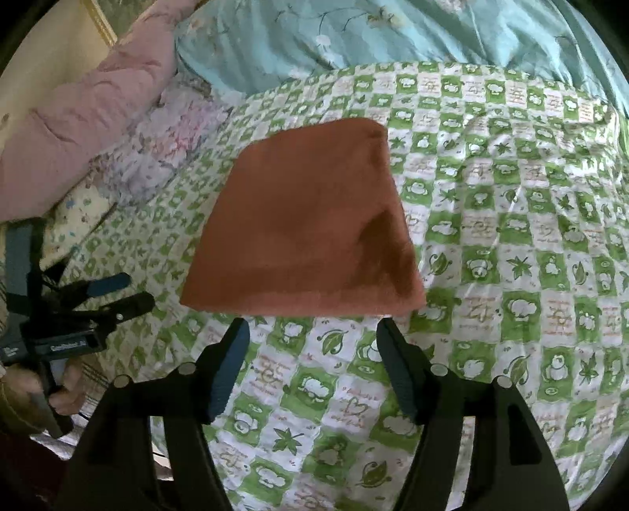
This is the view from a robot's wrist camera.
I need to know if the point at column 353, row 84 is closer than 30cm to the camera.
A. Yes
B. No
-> B
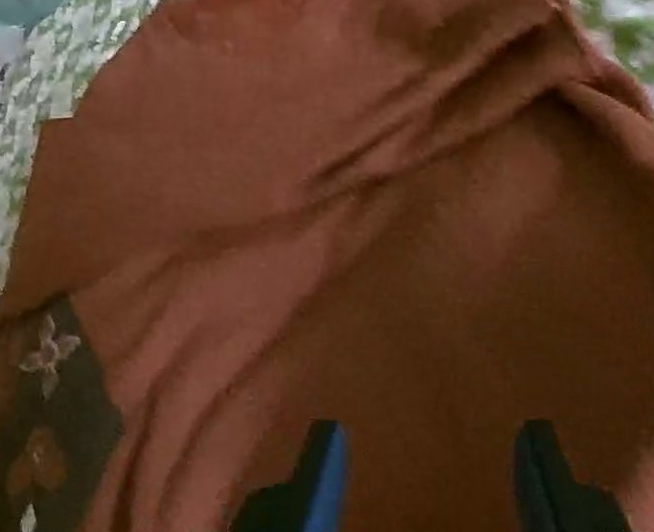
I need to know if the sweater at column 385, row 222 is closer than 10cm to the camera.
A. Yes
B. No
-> B
